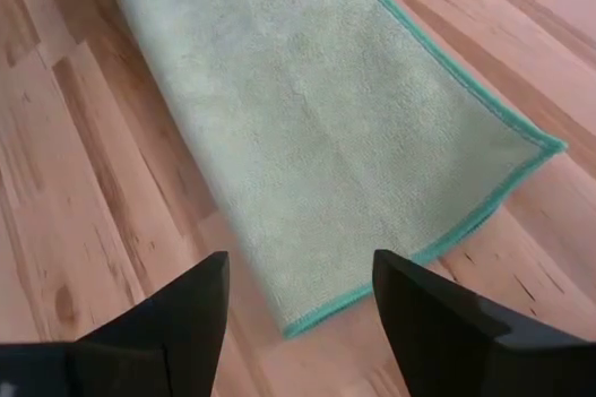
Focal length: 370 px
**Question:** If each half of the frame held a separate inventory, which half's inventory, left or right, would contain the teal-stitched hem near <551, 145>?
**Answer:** Right

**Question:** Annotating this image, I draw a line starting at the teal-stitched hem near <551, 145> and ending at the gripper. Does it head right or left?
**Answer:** Left

